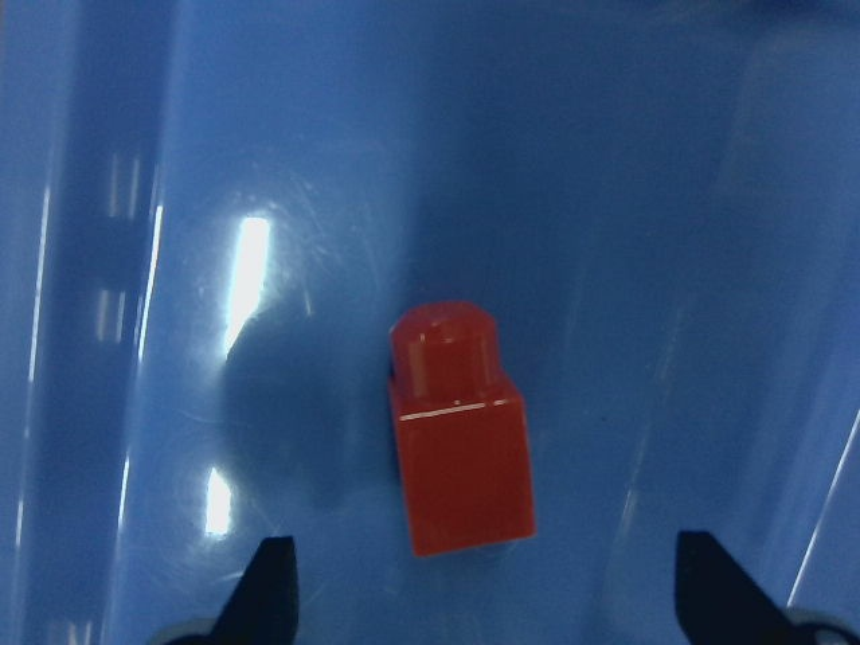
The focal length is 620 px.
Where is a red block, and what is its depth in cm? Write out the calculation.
Location: (458, 409)
Opposite edges: (396, 434), (524, 416)
Size in the image = √((524 - 396)² + (434 - 416)²) = 129 px
Physical size ≈ 3.0 cm
Depth = focal length × physical size / size in the image = 620 × 3.0 / 129 = 14.4 cm
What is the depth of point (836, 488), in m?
0.199
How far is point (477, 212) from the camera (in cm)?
16.3
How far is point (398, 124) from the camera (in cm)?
15.6
